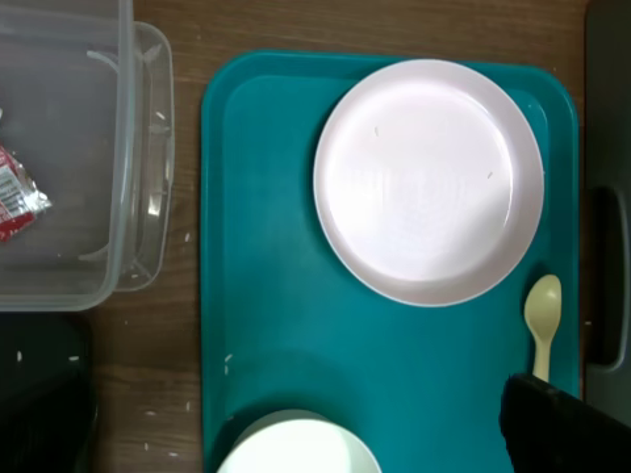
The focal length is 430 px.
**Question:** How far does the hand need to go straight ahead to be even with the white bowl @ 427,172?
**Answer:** Looks like 25.7cm.

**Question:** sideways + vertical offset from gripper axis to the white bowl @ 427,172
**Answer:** You'd move 10.2cm right and 3.1cm down.

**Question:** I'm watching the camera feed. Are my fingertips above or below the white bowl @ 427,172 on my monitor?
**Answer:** In the photo, the fingertips are below the white bowl @ 427,172.

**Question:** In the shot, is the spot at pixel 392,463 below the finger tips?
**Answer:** Yes.

